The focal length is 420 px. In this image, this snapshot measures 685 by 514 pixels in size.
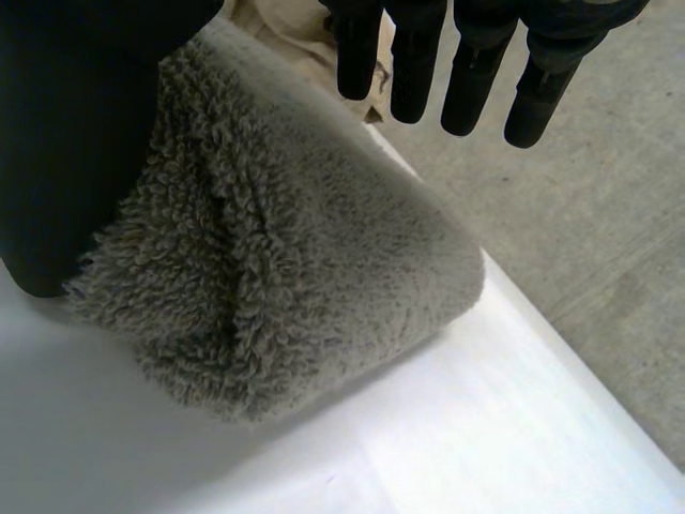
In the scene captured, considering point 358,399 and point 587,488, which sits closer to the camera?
point 358,399

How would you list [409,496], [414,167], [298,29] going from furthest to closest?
[414,167] > [298,29] > [409,496]

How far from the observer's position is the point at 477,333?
0.30 m

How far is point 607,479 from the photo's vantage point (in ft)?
0.89

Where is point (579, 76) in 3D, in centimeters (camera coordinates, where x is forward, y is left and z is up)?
(63.4, -36.5, 26.8)

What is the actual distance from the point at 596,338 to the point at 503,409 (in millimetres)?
418

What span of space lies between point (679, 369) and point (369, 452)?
21.70 inches

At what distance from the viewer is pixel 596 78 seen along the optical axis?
0.62 m

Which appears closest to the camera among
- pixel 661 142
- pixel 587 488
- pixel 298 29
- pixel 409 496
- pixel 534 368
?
pixel 409 496

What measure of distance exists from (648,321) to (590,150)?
0.25m

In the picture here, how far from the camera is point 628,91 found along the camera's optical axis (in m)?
0.59

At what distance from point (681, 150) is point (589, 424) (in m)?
0.42

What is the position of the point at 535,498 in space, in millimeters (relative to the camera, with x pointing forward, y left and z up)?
(188, -89, -110)

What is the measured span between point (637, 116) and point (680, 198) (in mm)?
130

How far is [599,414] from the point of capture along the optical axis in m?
0.40

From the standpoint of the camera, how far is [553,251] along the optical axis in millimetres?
616

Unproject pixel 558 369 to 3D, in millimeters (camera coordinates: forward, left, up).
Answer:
(404, -212, -112)

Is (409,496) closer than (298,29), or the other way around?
(409,496)

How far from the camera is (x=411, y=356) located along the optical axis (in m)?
0.20

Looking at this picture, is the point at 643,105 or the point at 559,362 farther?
the point at 643,105

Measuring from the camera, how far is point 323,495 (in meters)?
0.11

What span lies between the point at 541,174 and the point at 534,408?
47.3 cm

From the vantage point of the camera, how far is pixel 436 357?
224mm
